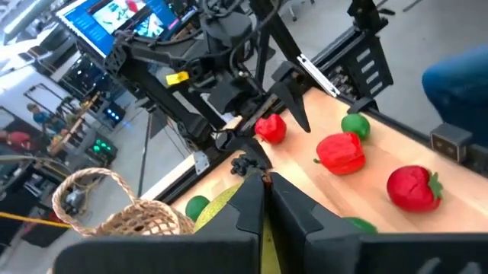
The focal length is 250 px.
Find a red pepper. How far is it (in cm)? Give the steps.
Position in the image: (339, 148)
Edge pixels: (319, 160), (361, 147)
Apparent size = √((361 − 319)² + (160 − 147)²) = 44 px
Real size ≈ 7.6 cm
Depth = focal length × real size / apparent size = 250 × 7.6 / 44 = 43.2 cm
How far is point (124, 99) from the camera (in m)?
5.798
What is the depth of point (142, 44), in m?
0.490
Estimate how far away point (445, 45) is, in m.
1.563
